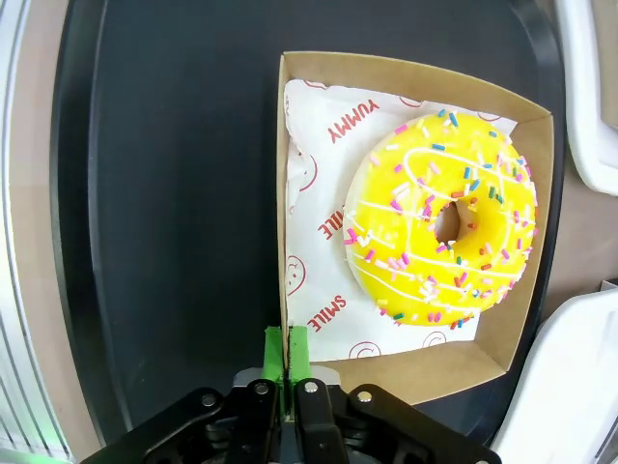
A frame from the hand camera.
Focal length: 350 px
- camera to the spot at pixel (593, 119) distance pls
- Depth: 17.4 cm.
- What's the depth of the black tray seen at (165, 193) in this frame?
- That's 14.1 cm.
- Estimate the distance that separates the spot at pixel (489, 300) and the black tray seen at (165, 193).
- Best guess: 14.9 cm.
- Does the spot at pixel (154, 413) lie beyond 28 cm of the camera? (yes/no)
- no
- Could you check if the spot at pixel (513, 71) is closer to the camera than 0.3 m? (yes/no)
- yes
